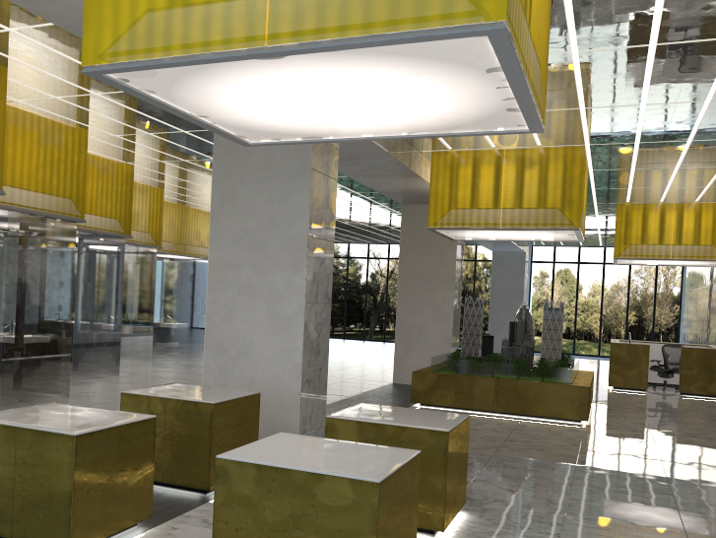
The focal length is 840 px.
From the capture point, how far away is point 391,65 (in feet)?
21.2

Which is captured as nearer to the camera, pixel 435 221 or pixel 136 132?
pixel 136 132

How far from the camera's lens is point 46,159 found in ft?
53.4

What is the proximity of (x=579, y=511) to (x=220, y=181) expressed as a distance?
671 centimetres

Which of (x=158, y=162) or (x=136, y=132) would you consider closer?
(x=136, y=132)

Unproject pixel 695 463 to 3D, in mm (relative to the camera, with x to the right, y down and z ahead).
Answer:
(5379, 3263, 15894)

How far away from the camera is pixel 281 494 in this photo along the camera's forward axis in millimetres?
6424

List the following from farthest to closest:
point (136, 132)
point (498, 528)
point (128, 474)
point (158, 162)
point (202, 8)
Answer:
point (158, 162)
point (136, 132)
point (498, 528)
point (128, 474)
point (202, 8)

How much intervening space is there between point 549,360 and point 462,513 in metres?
12.3

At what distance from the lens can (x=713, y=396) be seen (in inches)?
1146

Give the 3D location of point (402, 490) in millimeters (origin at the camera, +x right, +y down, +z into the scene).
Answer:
(334, 1775, 7026)

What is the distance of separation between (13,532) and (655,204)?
26.1 m

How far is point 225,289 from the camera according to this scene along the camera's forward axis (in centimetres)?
1314

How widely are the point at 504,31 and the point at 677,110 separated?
38.1 feet

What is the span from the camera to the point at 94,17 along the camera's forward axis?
6351mm

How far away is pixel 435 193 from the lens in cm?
2042

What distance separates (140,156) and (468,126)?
46.6 feet

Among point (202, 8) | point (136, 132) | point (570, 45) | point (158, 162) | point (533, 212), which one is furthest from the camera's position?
point (158, 162)

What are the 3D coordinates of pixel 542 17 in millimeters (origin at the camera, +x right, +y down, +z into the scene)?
(1504, -2151, 8044)

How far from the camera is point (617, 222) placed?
3005 cm

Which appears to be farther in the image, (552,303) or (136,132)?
(552,303)

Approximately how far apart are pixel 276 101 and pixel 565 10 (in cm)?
486

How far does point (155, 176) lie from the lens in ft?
82.3
